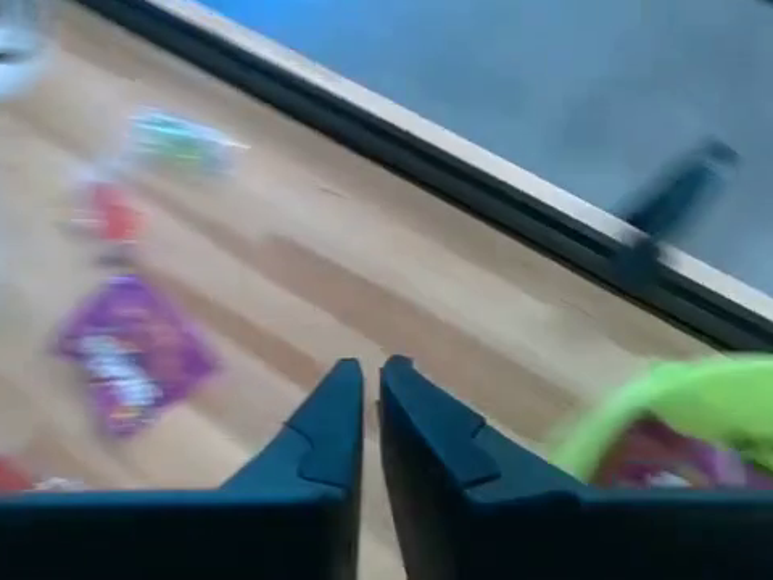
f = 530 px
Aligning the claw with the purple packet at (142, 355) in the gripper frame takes 11.6 cm to the left and 8.8 cm down.
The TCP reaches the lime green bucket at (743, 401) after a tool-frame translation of 14.1 cm to the right, 4.7 cm down and 6.6 cm forward.
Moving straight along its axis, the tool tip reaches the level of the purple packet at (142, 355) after 18.0 cm.
